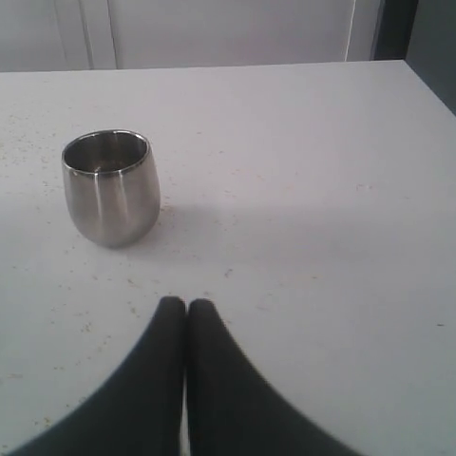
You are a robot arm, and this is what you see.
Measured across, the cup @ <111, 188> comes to 75 millimeters.
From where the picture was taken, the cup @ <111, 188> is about 353 millimeters away.
